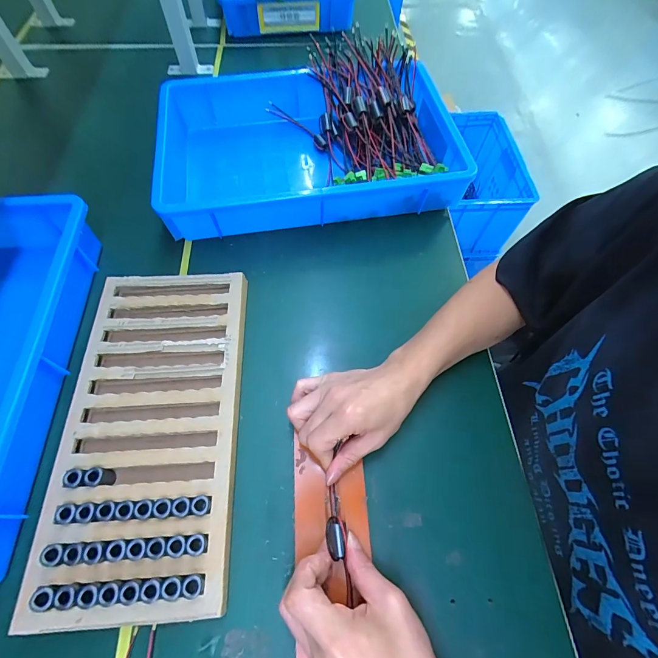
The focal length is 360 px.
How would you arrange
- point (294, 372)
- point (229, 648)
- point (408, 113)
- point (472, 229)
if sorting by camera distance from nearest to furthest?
1. point (229, 648)
2. point (294, 372)
3. point (408, 113)
4. point (472, 229)

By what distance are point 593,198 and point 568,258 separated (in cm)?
6.5

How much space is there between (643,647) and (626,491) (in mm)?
93

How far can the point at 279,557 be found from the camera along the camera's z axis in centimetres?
34.2

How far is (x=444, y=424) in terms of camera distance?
407 millimetres

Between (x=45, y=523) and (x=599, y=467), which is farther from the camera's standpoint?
(x=45, y=523)

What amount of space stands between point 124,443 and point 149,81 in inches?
23.36

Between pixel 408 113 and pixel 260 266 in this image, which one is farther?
pixel 408 113

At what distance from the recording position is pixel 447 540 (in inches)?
13.86

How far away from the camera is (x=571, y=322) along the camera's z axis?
0.319m

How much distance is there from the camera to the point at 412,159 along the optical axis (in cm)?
53.9

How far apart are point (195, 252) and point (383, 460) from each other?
1.222 ft

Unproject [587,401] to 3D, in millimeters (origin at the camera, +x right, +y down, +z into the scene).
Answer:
(198, 55, 272)

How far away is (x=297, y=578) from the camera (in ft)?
0.886

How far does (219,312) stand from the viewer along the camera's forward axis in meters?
0.454

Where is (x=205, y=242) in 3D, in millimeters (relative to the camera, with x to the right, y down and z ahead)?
(-178, -125, 513)

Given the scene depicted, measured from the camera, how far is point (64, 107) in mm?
640

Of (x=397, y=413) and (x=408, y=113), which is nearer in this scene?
(x=397, y=413)

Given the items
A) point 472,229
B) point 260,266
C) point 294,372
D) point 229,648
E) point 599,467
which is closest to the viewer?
point 599,467

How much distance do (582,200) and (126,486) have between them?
0.529 metres

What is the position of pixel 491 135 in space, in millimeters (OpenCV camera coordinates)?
(488, -581, 1070)

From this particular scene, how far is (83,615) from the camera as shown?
29.9 centimetres

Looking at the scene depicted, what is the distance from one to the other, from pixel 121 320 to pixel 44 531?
220 mm
